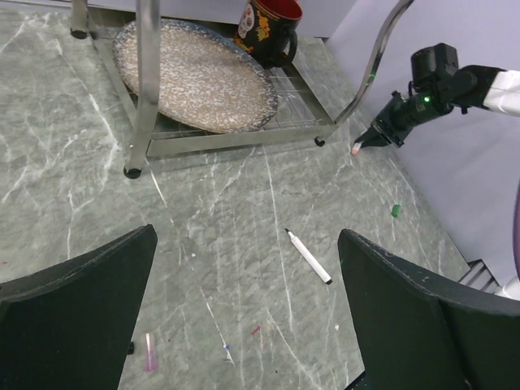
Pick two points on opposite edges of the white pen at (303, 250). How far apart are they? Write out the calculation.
True size ≈ 11.0 cm
Edges: (285, 229), (330, 283)
Size in the image = √((330 - 285)² + (283 - 229)²) = 70 px
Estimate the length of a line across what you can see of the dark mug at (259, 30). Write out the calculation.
True size ≈ 11.5 cm
Edges: (238, 27), (297, 36)
Size in the image = √((297 - 238)² + (36 - 27)²) = 60 px
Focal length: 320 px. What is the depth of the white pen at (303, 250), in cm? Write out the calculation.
Depth = focal length × true size / size in the image = 320 × 11.0 / 70 = 50.3 cm
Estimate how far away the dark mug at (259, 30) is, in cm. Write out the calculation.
Depth = focal length × true size / size in the image = 320 × 11.5 / 60 = 61.3 cm
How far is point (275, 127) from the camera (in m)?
0.615
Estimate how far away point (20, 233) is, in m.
0.349
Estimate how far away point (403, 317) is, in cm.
8.2
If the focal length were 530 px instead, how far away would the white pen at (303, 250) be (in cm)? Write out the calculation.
Depth = focal length × true size / size in the image = 530 × 11.0 / 70 = 83.3 cm
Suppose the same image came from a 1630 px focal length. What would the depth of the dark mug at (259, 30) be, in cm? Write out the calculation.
Depth = focal length × true size / size in the image = 1630 × 11.5 / 60 = 312.4 cm
